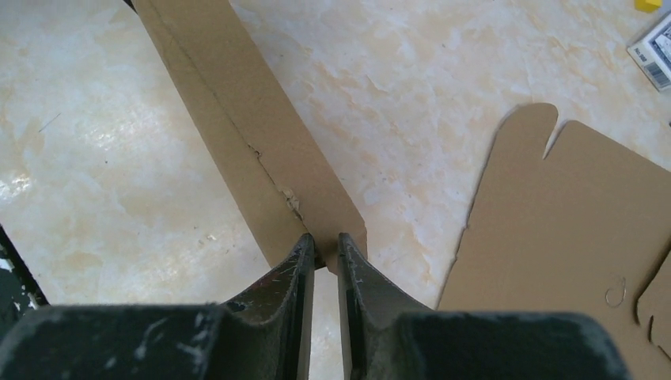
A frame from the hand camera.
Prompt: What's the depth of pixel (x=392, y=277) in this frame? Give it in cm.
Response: 29.6 cm.

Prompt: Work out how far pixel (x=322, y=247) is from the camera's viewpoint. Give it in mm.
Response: It's roughly 146 mm from the lens.

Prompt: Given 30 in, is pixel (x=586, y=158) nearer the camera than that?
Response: yes

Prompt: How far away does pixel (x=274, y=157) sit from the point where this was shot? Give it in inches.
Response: Its depth is about 5.9 in.

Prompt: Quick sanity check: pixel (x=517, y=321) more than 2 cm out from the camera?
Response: yes

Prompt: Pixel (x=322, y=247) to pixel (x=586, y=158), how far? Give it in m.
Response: They're about 0.351 m apart.

